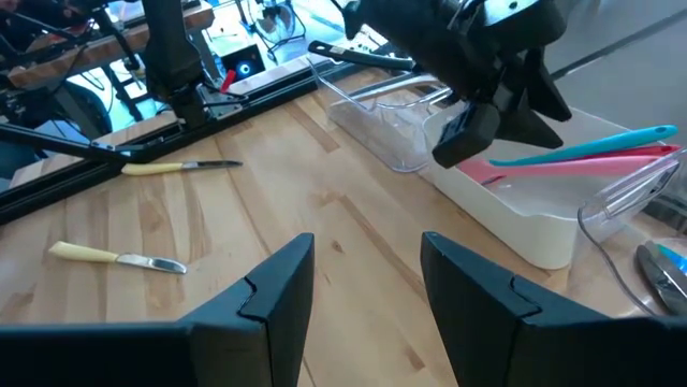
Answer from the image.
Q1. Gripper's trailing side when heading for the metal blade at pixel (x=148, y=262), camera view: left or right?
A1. Right.

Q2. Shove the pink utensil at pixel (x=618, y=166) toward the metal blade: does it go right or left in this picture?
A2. Left.

